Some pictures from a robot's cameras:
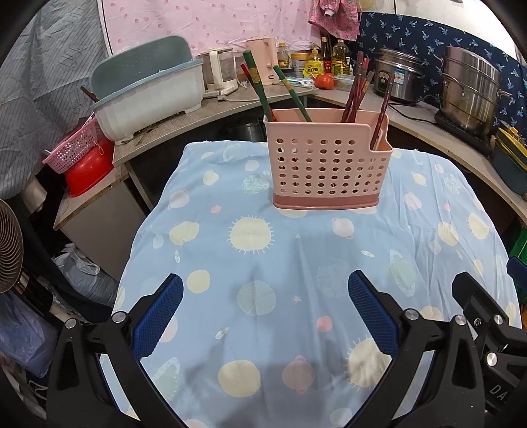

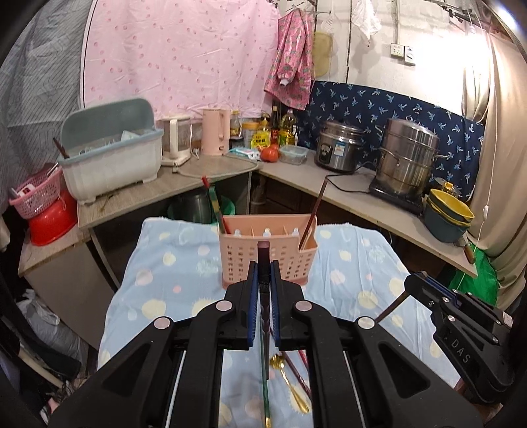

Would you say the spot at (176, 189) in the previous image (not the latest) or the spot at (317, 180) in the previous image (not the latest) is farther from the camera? The spot at (176, 189) in the previous image (not the latest)
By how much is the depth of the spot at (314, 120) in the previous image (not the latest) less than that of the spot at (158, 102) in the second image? 18.2 inches
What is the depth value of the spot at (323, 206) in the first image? 12.5 inches
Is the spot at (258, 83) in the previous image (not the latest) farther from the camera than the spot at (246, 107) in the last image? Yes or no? No
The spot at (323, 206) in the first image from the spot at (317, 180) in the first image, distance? 2.0 inches
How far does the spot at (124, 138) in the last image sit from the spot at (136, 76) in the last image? 11.5 inches
